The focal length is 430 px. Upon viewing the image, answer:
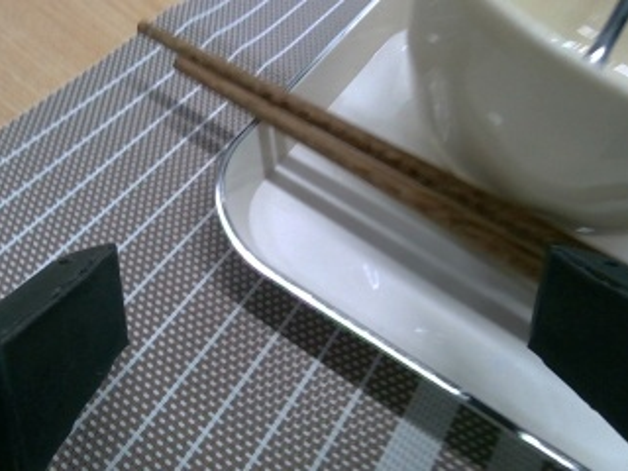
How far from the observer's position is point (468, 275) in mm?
127

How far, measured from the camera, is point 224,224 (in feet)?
0.348

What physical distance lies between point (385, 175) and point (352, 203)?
0.020 m

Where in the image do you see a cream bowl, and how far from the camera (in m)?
(558, 108), 0.083 m

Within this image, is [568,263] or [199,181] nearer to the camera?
[568,263]

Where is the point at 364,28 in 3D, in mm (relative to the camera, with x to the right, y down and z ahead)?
(19, -81, 167)

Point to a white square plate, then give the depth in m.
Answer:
[334,265], 0.123 m

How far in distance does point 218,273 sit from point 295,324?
0.085ft

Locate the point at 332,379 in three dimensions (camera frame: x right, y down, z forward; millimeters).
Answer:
(5, 37, 109)

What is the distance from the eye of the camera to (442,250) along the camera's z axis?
13.0 cm

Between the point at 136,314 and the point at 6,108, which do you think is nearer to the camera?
the point at 136,314

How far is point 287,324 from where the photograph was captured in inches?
4.52

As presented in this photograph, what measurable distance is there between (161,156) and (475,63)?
95mm

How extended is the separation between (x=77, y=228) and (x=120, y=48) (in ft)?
0.261

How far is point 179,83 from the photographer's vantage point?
15.2 cm

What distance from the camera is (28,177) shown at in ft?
0.412

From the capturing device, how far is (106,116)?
141 mm

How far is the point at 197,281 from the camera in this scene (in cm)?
11.7
